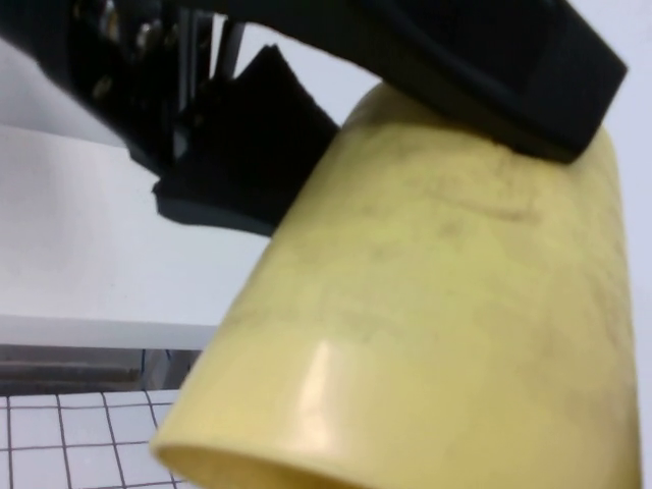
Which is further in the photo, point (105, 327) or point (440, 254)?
point (105, 327)

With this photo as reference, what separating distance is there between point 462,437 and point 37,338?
0.527 m

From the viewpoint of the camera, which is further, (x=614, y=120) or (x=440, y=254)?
(x=614, y=120)

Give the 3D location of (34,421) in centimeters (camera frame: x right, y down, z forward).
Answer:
(-22.1, 13.3, 48.3)

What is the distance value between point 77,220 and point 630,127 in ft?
1.772

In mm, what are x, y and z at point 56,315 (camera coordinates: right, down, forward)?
(-223, 55, 530)

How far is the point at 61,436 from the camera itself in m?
0.479

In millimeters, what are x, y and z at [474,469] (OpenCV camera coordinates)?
(19, 26, 74)

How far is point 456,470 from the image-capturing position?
0.073m

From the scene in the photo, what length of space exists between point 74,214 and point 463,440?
66.3cm

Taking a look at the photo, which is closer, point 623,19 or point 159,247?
point 623,19

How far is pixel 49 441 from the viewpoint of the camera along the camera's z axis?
47.1cm

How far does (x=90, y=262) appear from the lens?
1.989ft

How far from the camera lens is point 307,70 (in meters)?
0.786

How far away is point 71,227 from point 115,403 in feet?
0.708

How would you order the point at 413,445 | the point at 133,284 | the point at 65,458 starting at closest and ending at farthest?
the point at 413,445 → the point at 65,458 → the point at 133,284

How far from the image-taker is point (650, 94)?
0.504 metres

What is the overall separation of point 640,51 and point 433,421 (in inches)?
20.99

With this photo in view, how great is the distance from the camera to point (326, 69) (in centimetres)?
76.6

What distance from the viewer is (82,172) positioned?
29.89 inches

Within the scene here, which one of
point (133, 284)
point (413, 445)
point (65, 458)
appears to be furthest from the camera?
point (133, 284)

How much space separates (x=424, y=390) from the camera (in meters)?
0.076

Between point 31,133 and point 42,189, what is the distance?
14.9 cm
